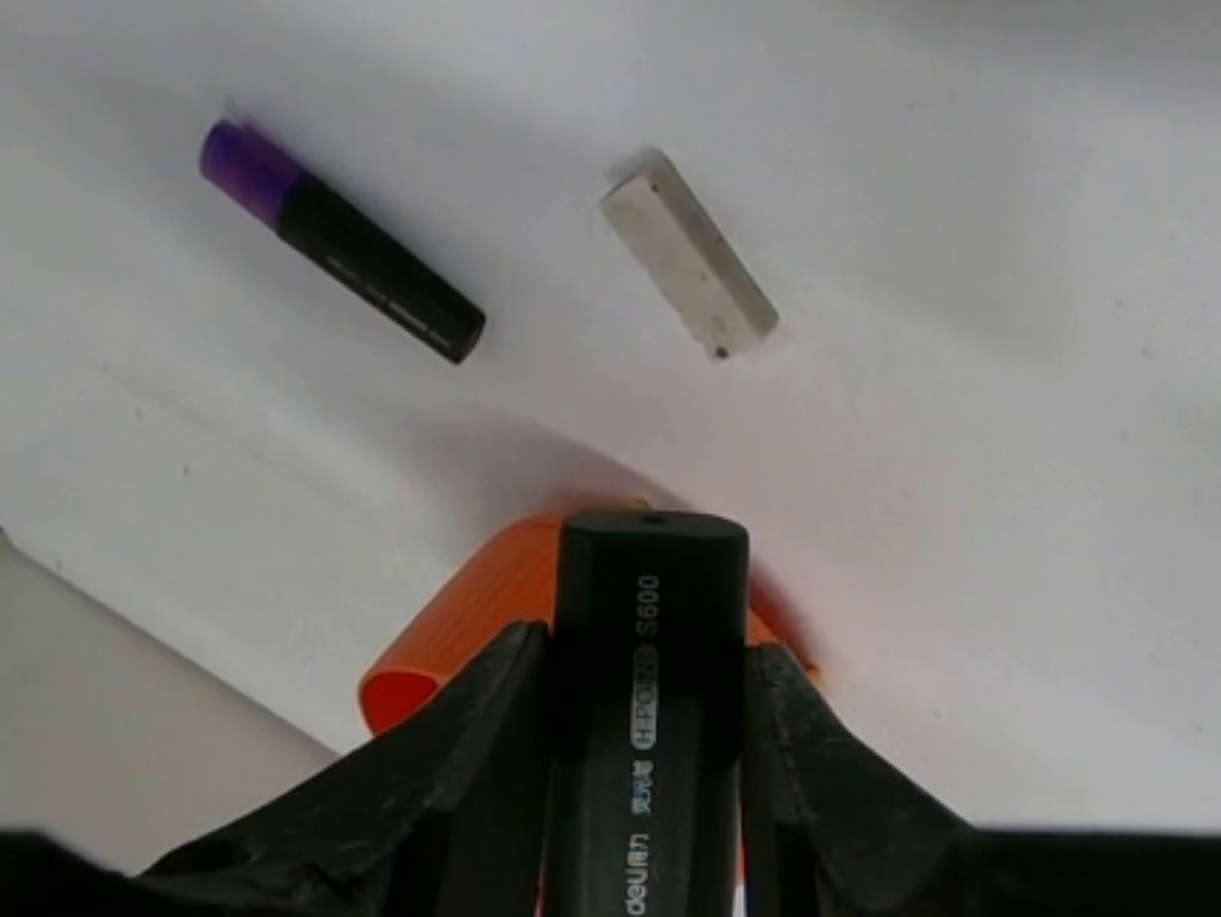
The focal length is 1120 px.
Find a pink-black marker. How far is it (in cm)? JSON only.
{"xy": [637, 807], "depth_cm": 14.4}
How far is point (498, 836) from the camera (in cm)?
9.9
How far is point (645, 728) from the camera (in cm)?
14.2
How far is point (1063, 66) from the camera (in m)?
0.217
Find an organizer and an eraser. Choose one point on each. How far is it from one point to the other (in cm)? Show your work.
Organizer: at (452, 637), depth ≈ 35.2 cm
Eraser: at (691, 254), depth ≈ 28.7 cm
Offset in the image plane ≈ 12.9 cm
Depth offset = 35.2 − 28.7 = 6.5 cm
Straight-line distance = √(offset in the image plane² + depth offset²) = √(12.9² + 6.5²) = 14.4 cm
